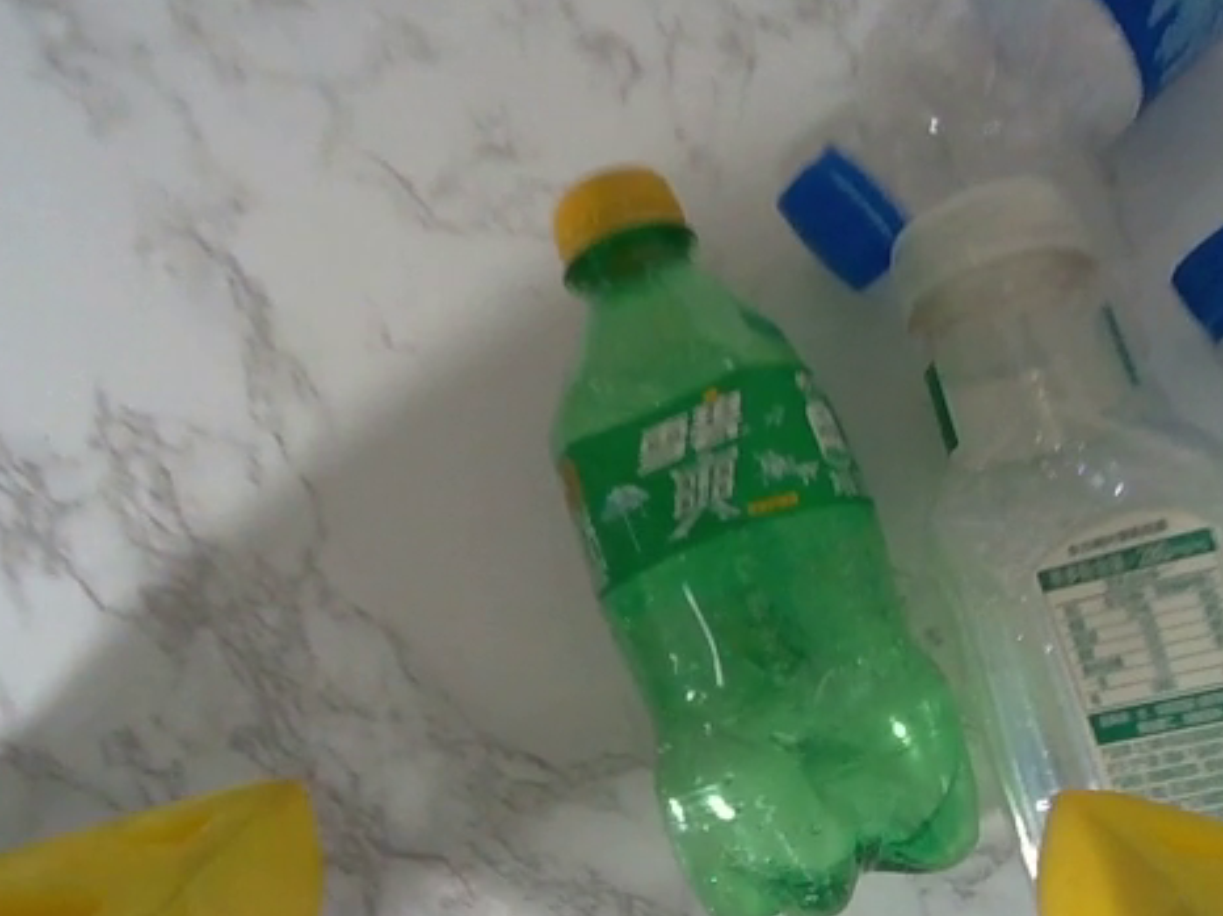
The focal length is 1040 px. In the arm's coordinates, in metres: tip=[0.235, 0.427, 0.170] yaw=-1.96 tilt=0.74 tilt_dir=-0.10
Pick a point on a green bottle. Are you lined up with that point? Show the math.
Green bottle: pixel (812, 749)
Where the gripper would land if lowered straight down: (822, 788)
Gap right in the picture: about -0.002 m
Gap up in the picture: about 0.007 m
Picture right, in the arm's axes = (cos(yaw), sin(yaw)) = (cos(-1.96), sin(-1.96)) = (-0.379, -0.925)
Picture up, in the arm's axes = (-sin(yaw), cos(yaw)) = (0.925, -0.379)
Move = gap right * picture right + gap up * picture up = -0.002 * (-0.379, -0.925) + 0.007 * (0.925, -0.379) = (0.007, -0.001) m
New position = tip + move = (0.235, 0.427) + (0.007, -0.001) = (0.242, 0.426) m
Length of the move = sqrt(0.007^2 + (-0.001)^2) = 0.007 m
Lined up (within 0.02 m)? 0.007 < 0.02, so yes
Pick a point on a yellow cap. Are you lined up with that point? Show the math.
Yellow cap: pixel (625, 198)
Where the gripper would land if lowered straight down: (822, 788)
Gap right in the picture: about -0.040 m
Gap up in the picture: about 0.125 m
Picture right, in the arm's axes = (cos(yaw), sin(yaw)) = (cos(-1.96), sin(-1.96)) = (-0.379, -0.925)
Picture up, in the arm's axes = (-sin(yaw), cos(yaw)) = (0.925, -0.379)
Move = gap right * picture right + gap up * picture up = -0.040 * (-0.379, -0.925) + 0.125 * (0.925, -0.379) = (0.131, -0.010) m
New position = tip + move = (0.235, 0.427) + (0.131, -0.010) = (0.366, 0.417) m
Length of the move = sqrt(0.131^2 + (-0.010)^2) = 0.131 m
Lined up (within 0.02 m)? 0.131 >= 0.02, so no
